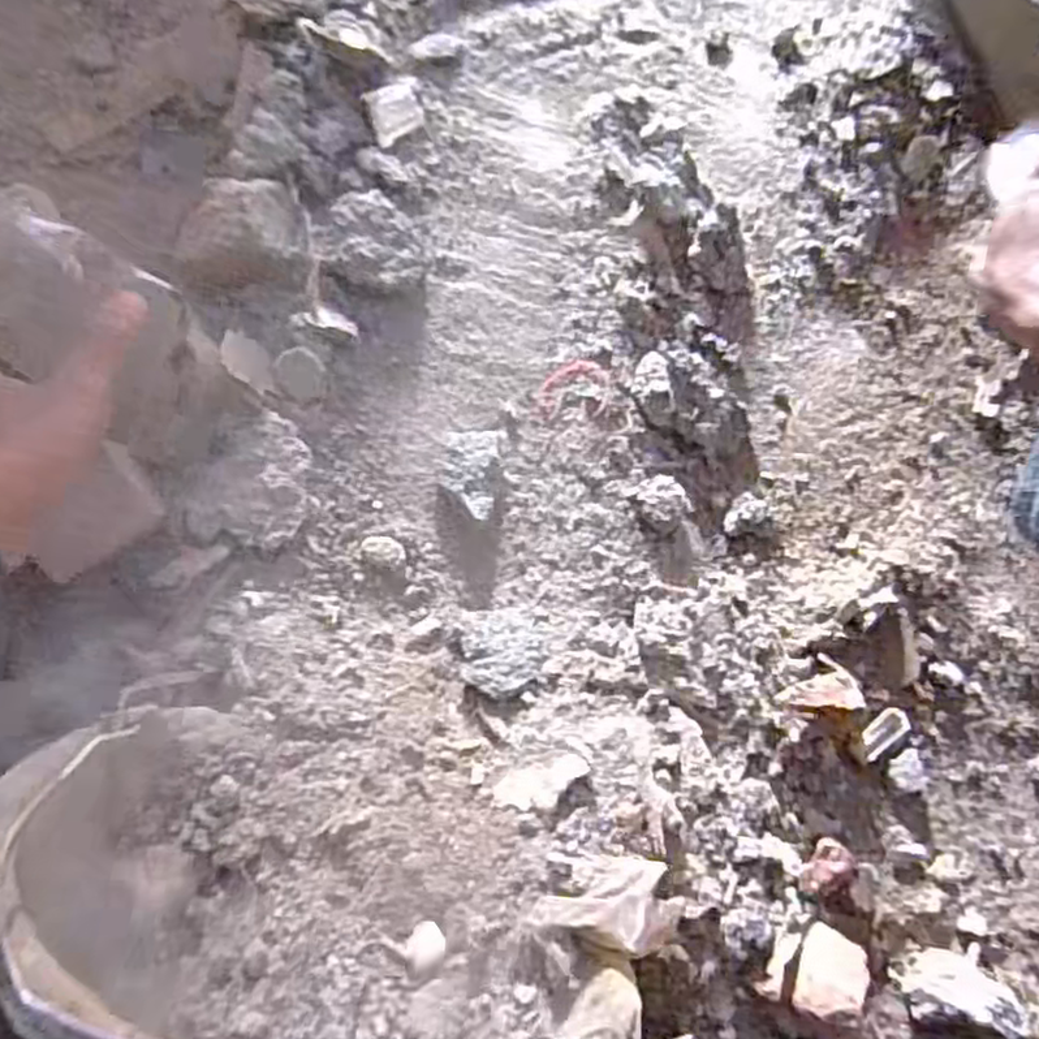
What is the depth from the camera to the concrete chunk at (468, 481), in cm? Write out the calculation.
Opposite edges: (474, 430), (475, 520)
Real size across the view ≈ 5.0 cm
Apparent size = √((475 − 474)² + (520 − 430)²) = 90 px
Focal length ≈ 880 px
Depth = focal length × real size ÷ apparent size = 880 × 5.0 ÷ 90 = 48.9 cm
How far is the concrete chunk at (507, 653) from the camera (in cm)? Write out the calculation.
Opposite edges: (501, 608), (501, 700)
Real size across the view ≈ 4.7 cm
Apparent size = 700 − 608 = 92 px
Depth = focal length × real size ÷ apparent size = 880 × 4.7 ÷ 92 = 45.0 cm
